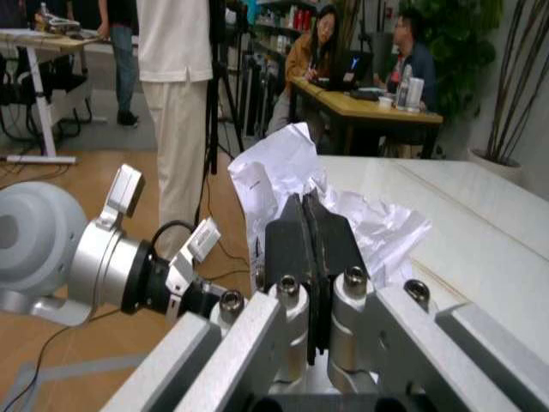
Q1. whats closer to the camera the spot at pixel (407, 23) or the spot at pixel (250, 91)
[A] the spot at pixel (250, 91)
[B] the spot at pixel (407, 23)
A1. B

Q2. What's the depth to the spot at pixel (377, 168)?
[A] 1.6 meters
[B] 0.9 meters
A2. B

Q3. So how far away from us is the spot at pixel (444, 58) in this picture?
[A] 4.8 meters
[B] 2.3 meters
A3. B

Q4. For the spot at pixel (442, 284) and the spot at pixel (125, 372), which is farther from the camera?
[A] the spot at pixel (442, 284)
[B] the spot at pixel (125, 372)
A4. B

